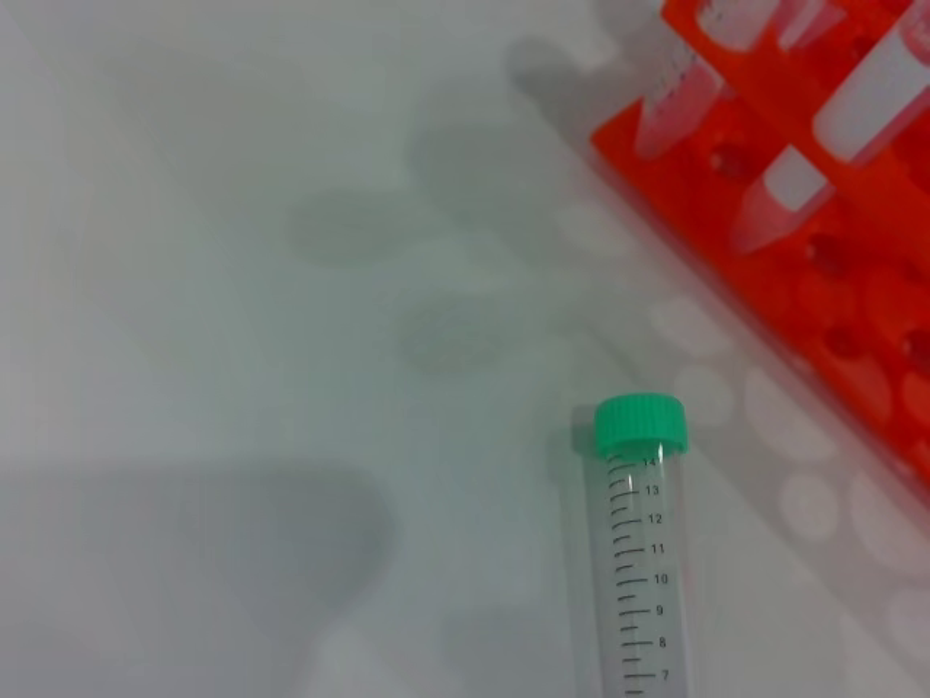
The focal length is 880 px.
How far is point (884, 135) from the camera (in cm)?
18.2
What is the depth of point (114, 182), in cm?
21.0
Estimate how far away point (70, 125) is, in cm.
21.4
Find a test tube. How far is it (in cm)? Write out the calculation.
Position in the image: (641, 432)
Edges: (592, 547), (683, 545)
Span in the image = sqrt((683 - 592)^2 + (547 - 545)^2) = 91 px
Real span ≈ 2.1 cm
Distance = focal length * real span / span in the image = 880 * 2.1 / 91 = 20.3 cm
